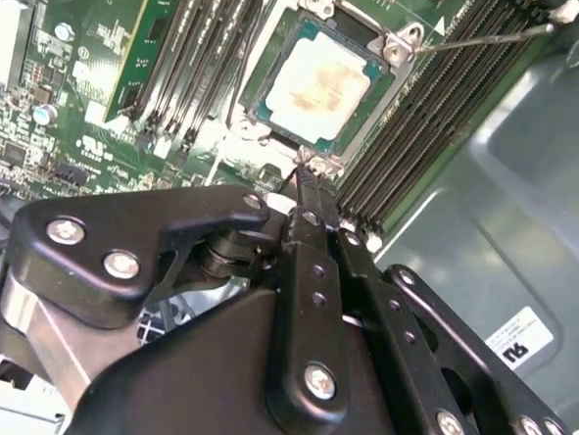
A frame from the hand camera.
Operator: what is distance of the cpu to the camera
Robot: About 19.5 centimetres from the camera.
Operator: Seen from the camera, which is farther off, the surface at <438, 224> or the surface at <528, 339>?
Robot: That would be the surface at <438, 224>.
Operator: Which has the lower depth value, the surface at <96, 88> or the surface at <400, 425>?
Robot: Going with the surface at <400, 425>.
